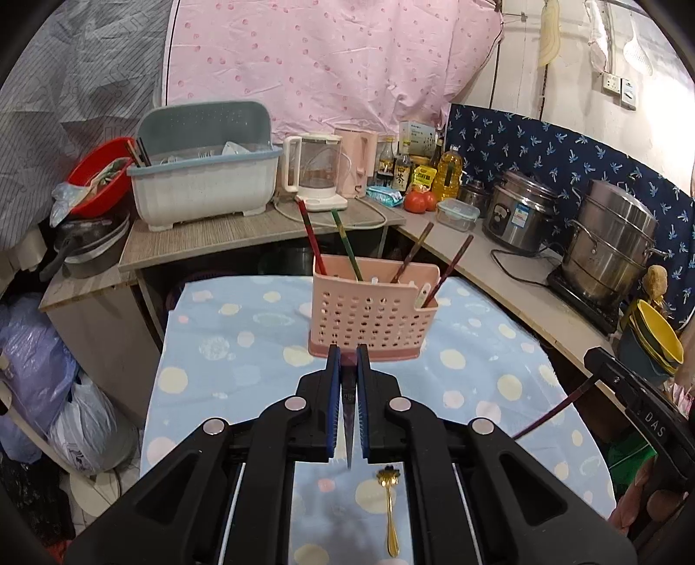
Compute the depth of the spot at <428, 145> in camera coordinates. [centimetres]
119.6 centimetres.
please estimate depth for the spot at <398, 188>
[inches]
43.9 inches.
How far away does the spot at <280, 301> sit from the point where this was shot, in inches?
19.9 inches.
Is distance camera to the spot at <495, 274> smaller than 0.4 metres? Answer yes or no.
No.
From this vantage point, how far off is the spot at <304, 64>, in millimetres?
689 millimetres.
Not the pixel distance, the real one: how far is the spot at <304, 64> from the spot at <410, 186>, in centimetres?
68.4 centimetres.
